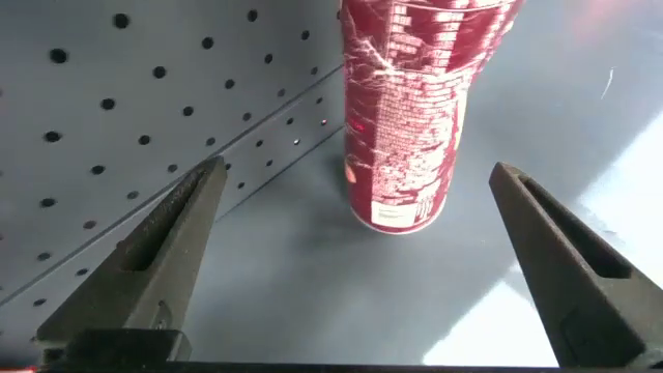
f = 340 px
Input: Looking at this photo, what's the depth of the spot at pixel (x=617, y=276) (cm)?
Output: 8.0 centimeters
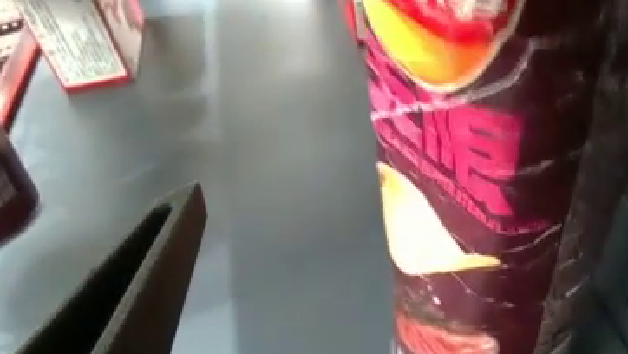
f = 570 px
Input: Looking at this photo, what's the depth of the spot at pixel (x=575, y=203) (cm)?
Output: 11.7 centimeters
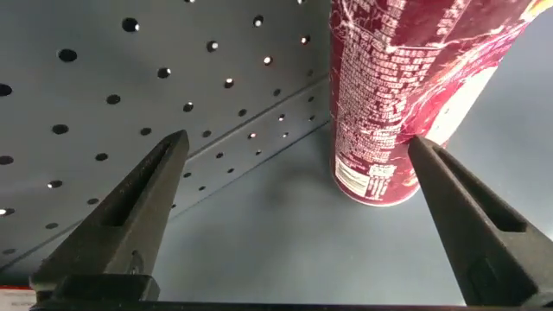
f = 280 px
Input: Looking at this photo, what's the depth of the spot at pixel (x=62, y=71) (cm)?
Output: 10.3 centimeters
